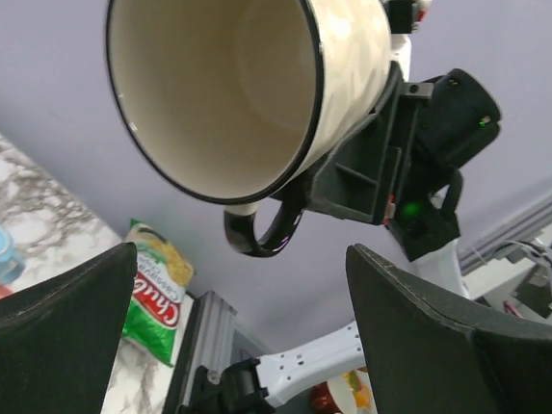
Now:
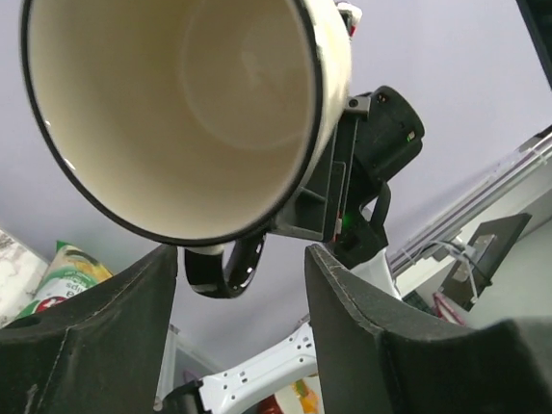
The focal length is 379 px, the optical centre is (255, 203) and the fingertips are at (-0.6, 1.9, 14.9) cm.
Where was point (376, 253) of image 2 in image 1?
[446, 243]
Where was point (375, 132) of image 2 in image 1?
[443, 117]
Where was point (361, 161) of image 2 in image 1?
[429, 147]
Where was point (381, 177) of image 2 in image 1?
[452, 164]
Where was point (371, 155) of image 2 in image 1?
[440, 141]
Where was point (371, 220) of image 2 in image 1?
[441, 208]
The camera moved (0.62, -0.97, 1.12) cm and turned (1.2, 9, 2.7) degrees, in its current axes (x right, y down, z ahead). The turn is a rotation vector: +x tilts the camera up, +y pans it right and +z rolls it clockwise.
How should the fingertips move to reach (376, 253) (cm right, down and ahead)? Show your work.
Match in image 1: (446, 243)
Lens distortion: small
Corrected for the turn = (446, 243) rotated by (-1.2, -9, -2.7) degrees = (378, 241)
Parallax in y = 241 - 253 = -12 px
Pixels from centre = 241 - 203 = 38 px
Depth = (focal length * move down - pixels from centre * move ahead) / parallax = (379 * (-0.97) - 38 * 1.12) / (-12) = (-367.63 - 42.56) / (-12) = -410.19 / (-12) = 34.2 cm
Right of the camera = (x - centre x) * depth / focal length = (376 - 255) * 34.2 / 379 = 10.9 cm
Down from the camera = (y - centre y) * depth / focal length = (253 - 203) * 34.2 / 379 = 4.5 cm
From the fingertips = (right, down, depth) - fingertips = (10.9, 4.5, 34.2) - (-0.6, 1.9, 14.9) = (11.5, 2.6, 19.3) cm
Between the fingers? no
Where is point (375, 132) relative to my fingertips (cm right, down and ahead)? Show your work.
Match in image 1: (443, 117)
Lens distortion: small
Corrected for the turn = (443, 117) rotated by (-1.2, -9, -2.7) degrees = (369, 123)
Parallax in y = 123 - 132 = -9 px, too small to triangulate
Depth by eye ~ 29.9 cm
Right of the camera = (x - centre x) * depth / focal length = (375 - 255) * 29.9 / 379 = 9.5 cm
Down from the camera = (y - centre y) * depth / focal length = (132 - 203) * 29.9 / 379 = -5.6 cm
From the fingertips = (right, down, depth) - fingertips = (9.5, -5.6, 29.9) - (-0.6, 1.9, 14.9) = (10.1, -7.5, 15.0) cm
Between the fingers? no
